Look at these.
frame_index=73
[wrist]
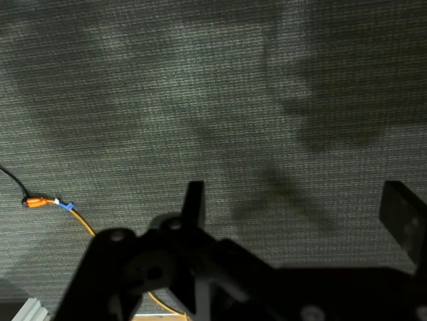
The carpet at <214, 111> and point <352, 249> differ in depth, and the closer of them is the carpet at <214, 111>.
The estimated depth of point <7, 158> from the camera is 109.9 centimeters.
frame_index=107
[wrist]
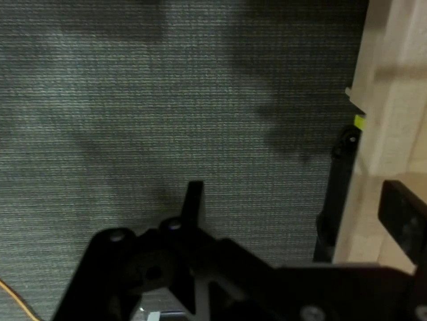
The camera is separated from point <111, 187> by 98.3 centimeters.
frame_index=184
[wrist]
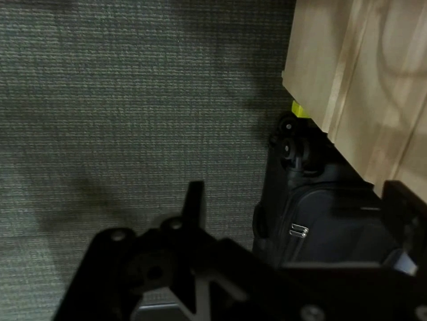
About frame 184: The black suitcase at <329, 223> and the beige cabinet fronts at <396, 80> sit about 46.3 centimeters from each other.
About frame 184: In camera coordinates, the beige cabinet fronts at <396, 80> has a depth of 32.6 centimeters.
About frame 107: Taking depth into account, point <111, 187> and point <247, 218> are 42.5 centimeters apart.
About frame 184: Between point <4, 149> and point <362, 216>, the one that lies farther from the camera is point <4, 149>.
